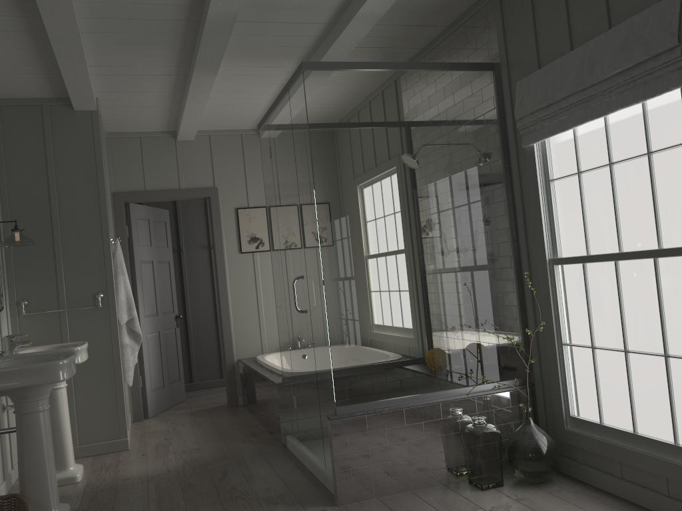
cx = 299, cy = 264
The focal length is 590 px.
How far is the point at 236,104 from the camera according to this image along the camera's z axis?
5.19m

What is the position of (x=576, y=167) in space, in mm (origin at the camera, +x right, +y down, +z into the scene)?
(1410, -497, 3000)

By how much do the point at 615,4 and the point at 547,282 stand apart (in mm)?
1381

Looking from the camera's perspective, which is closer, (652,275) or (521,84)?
(652,275)

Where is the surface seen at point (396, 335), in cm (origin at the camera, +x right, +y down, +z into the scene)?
(53, 39, 324)

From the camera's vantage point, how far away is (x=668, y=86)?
236 centimetres

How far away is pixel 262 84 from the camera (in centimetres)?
471

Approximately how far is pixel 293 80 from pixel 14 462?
3175 millimetres

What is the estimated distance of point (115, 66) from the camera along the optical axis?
13.3ft

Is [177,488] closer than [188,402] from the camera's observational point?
Yes

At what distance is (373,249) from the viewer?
3229 mm

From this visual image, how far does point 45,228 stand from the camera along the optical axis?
452cm

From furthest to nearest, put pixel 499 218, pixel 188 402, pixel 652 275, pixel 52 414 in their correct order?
pixel 188 402
pixel 52 414
pixel 499 218
pixel 652 275

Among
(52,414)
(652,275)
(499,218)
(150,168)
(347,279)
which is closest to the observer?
(652,275)

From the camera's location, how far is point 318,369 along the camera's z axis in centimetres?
338

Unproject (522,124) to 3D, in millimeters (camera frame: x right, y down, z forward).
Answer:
(1217, -768, 3214)

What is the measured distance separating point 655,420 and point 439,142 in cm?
177

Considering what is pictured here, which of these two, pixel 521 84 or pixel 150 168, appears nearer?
pixel 521 84

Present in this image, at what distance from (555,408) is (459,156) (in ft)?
4.93

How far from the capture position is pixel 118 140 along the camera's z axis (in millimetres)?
5690

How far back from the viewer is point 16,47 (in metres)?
3.62

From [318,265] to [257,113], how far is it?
274cm

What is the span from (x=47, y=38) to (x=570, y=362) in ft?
11.5
